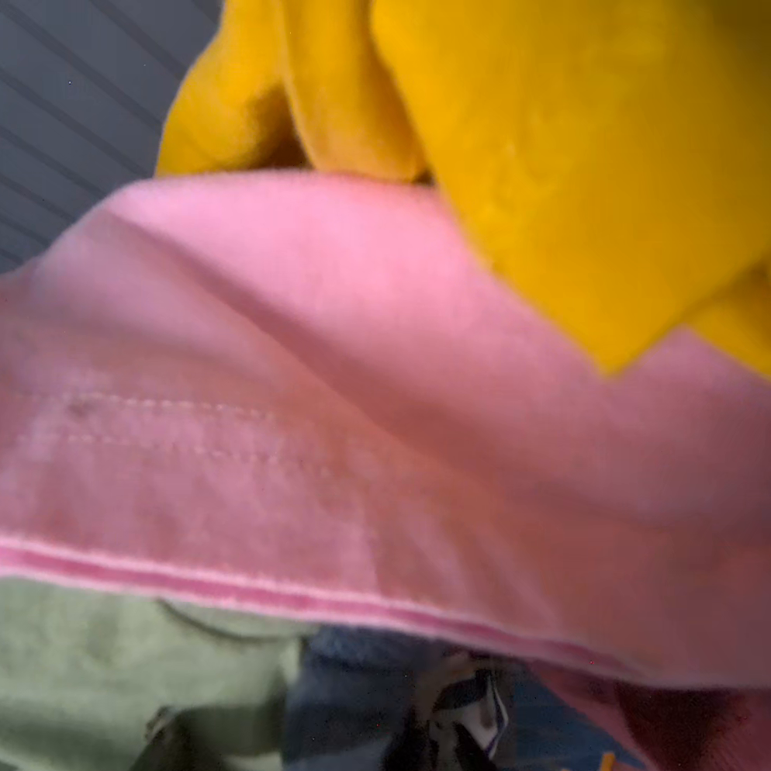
Which way, and how far, should the hand shift sideways to be centered on the cloth at (662, 157)? No need to be exact.
3 cm to the right
Along the gripper frame's vertical axis, how far is the cloth at (662, 157) from where the gripper points? No need to be exact.
9 cm up
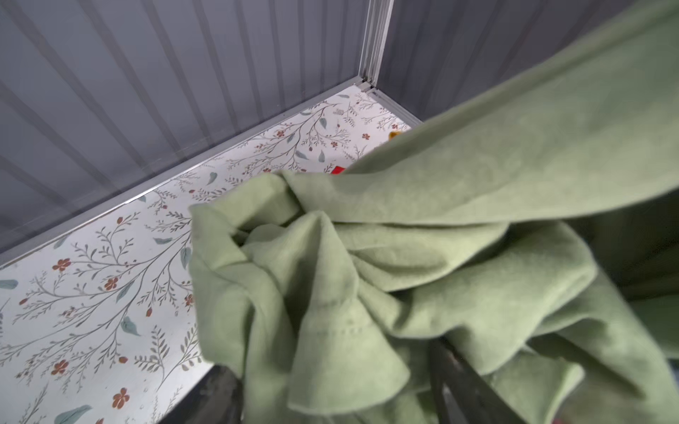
Along the gripper frame's vertical axis, how far is the cloth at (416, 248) from where the gripper points? No need to be exact.
4 cm up
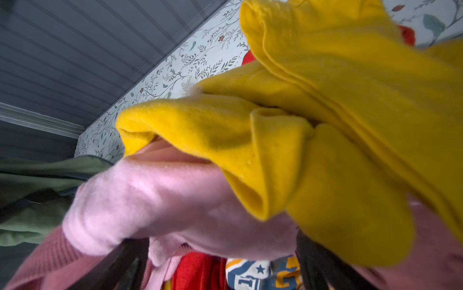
Along the gripper frame's vertical axis, how far is the cloth at (249, 275) from where the gripper points? No need to be exact.
7 cm down
